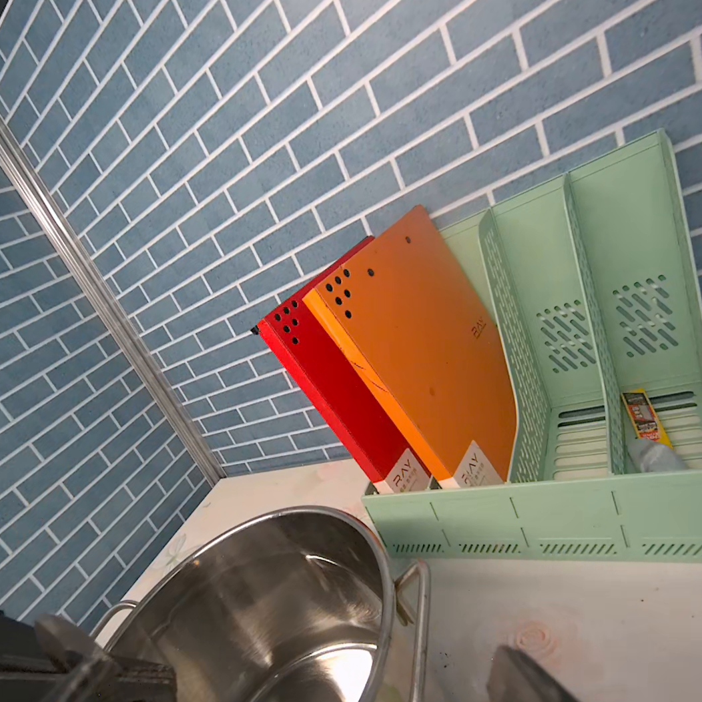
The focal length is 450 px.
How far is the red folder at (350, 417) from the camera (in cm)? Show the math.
True size ~ 22.7 cm
Opposite edges: (293, 295), (386, 492)
Apparent size = sqrt((386 - 293)**2 + (492 - 295)**2) = 218 px
Distance = focal length * true size / apparent size = 450 * 22.7 / 218 = 46.9 cm
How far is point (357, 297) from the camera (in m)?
0.421
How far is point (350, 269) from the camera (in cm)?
42.3
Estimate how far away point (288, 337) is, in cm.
44.8
